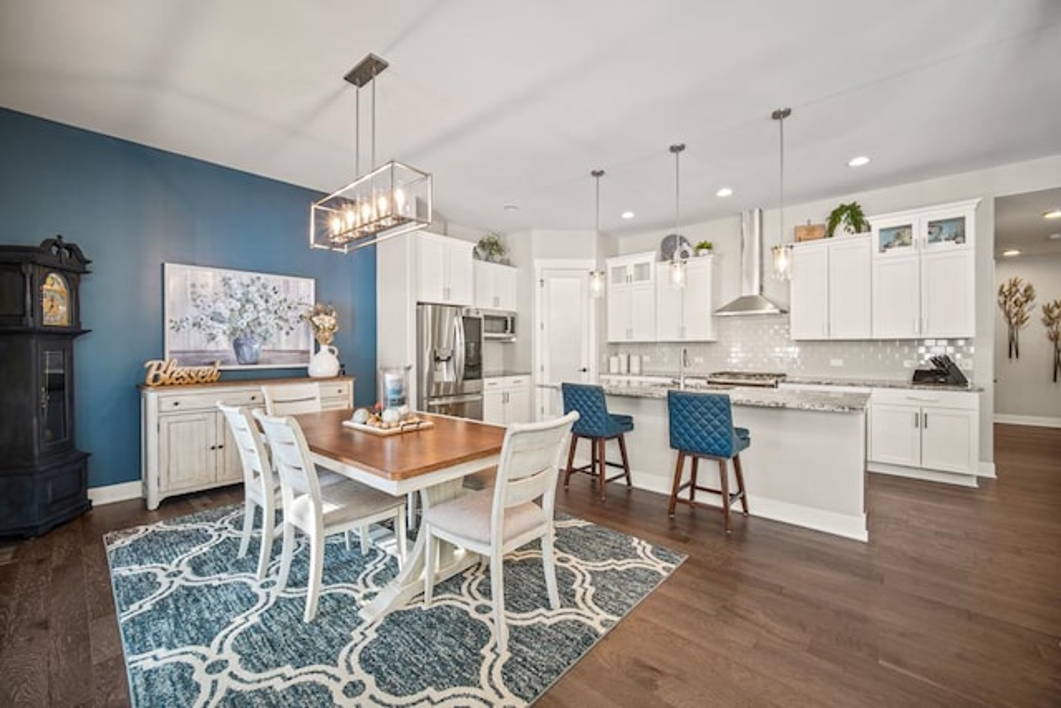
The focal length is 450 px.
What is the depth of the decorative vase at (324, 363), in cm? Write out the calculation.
Opposite edges: (324, 345), (324, 378)
Physical size ≈ 32.1 cm
Apparent size = 378 - 345 = 33 px
Distance = focal length · physical size / apparent size = 450 · 32.1 / 33 = 437.7 cm
